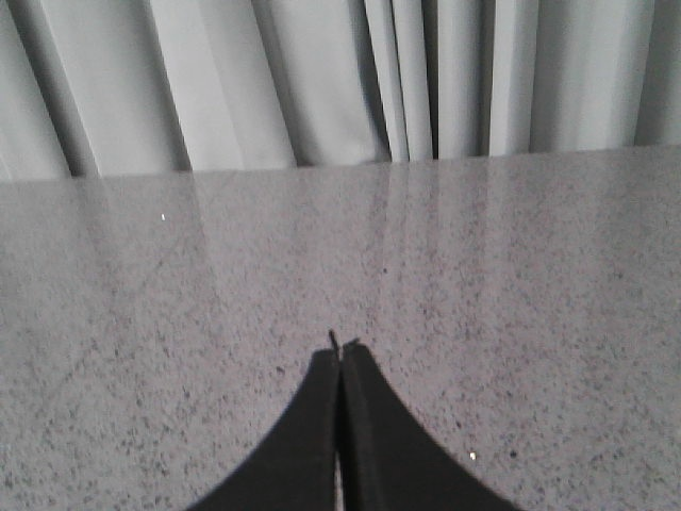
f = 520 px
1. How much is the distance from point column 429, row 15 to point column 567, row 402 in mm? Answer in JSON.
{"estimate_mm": 456}
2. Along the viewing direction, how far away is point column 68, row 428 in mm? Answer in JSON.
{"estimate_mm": 268}
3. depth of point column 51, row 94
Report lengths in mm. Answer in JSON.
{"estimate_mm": 645}
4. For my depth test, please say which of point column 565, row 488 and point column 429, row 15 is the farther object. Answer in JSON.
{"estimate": "point column 429, row 15"}
